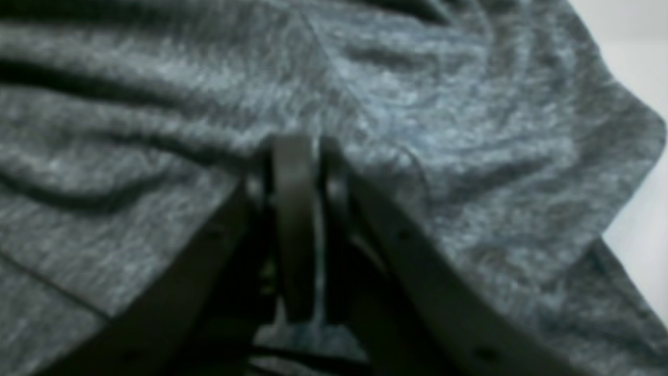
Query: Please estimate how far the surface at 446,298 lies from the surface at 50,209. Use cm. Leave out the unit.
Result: 11.5
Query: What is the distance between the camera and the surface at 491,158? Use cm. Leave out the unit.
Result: 14.6
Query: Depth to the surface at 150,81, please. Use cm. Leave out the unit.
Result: 13.3
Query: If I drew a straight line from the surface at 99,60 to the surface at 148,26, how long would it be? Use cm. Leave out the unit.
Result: 1.9
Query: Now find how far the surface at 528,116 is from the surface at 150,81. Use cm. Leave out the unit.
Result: 12.6
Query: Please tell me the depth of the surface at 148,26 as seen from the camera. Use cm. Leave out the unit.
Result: 13.9
